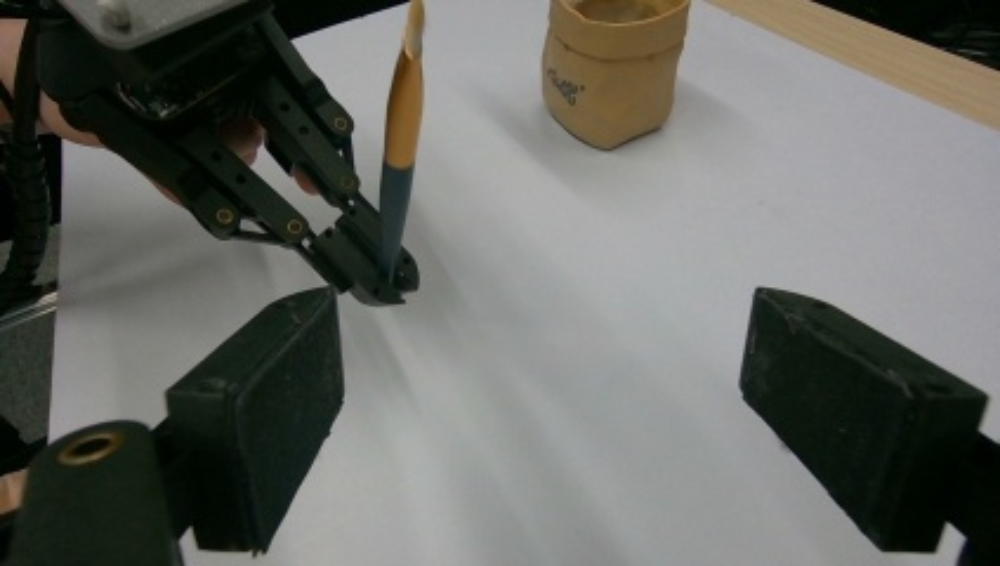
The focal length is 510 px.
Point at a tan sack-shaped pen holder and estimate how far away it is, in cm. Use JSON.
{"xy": [616, 38], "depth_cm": 25.3}
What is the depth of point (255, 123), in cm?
20.5
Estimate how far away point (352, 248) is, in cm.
18.8
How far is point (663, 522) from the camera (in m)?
0.18
